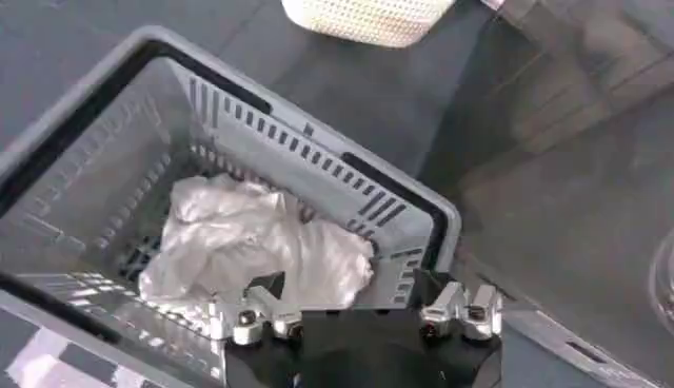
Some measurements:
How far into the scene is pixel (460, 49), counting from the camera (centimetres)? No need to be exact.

Maybe 86 centimetres.

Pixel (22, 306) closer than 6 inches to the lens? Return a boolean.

false

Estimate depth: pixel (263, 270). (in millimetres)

Close to 487 millimetres.

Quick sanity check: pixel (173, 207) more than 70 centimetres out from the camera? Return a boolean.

false

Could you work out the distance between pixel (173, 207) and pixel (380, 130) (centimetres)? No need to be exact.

Around 42 centimetres.

